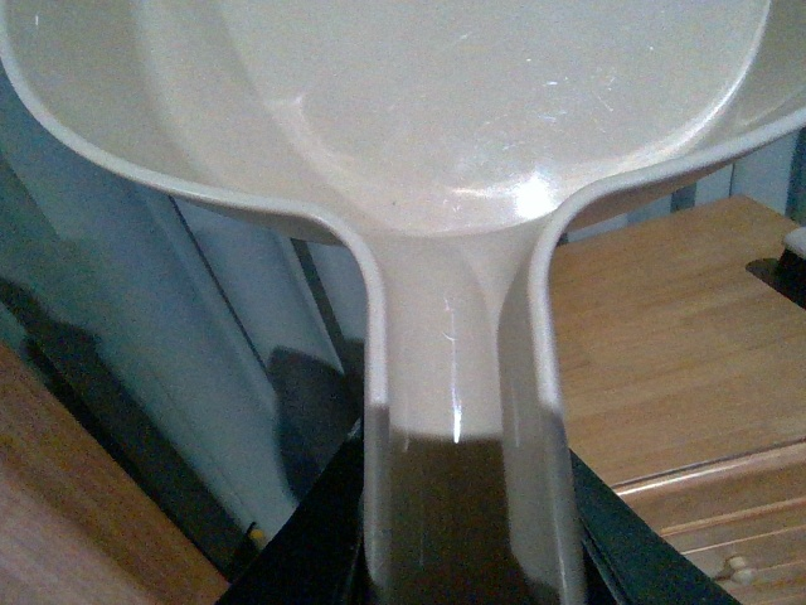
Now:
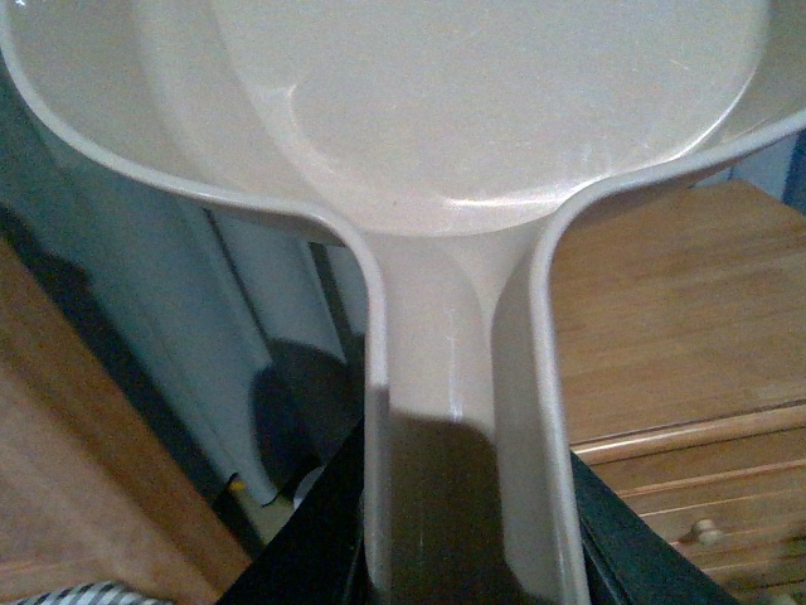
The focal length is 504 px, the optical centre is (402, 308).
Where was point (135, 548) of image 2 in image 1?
out of view
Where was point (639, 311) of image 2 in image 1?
[647, 343]
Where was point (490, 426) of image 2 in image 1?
moved
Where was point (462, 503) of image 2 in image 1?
moved
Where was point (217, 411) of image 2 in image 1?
[231, 463]
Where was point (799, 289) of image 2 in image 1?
out of view
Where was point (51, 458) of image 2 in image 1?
[56, 553]
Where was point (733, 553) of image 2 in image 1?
[771, 590]
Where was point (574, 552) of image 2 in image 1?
on the gripper
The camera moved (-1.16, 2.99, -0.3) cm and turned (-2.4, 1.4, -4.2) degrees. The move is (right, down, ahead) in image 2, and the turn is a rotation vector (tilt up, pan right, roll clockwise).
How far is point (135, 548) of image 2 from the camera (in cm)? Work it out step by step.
In image 1: out of view, so can't triangulate
Estimated depth: about 37.3 cm
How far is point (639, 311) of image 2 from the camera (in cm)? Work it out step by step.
In image 1: (647, 343)
Lens distortion: small
With the camera's turn undone = (647, 343) rotated by (2.4, -1.4, 4.2) degrees = (629, 339)
Parallax in y = 339 - 311 = 28 px
Pixels from centre = 339 - 308 = 31 px
Depth = (focal length * move down - pixels from centre * move ahead) / parallax = (504 * 2.99 - 31 * (-0.3)) / 28 = (1506.96 - (-9.3)) / 28 = 1516.26 / 28 = 54.2 cm
